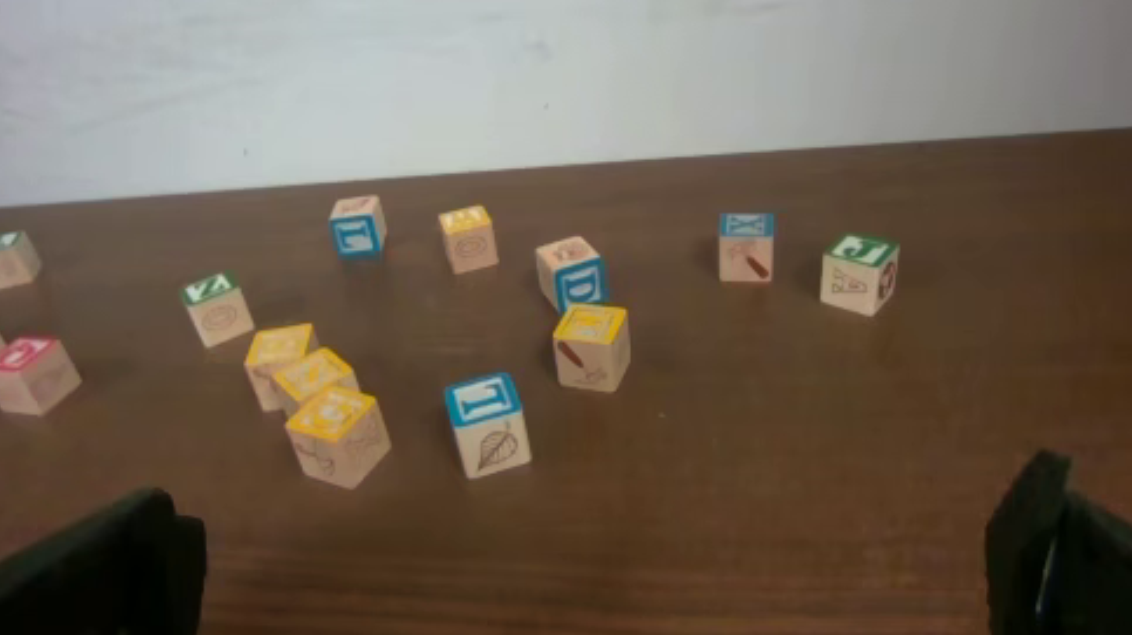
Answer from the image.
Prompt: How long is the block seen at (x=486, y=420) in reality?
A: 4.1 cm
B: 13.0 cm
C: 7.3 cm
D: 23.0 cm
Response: A

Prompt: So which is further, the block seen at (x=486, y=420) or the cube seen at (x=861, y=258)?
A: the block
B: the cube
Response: B

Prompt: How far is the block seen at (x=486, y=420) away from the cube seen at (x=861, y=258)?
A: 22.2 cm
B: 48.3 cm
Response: A

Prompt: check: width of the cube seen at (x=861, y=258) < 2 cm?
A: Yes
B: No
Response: B

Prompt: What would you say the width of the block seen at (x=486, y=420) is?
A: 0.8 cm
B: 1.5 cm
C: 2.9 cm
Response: C

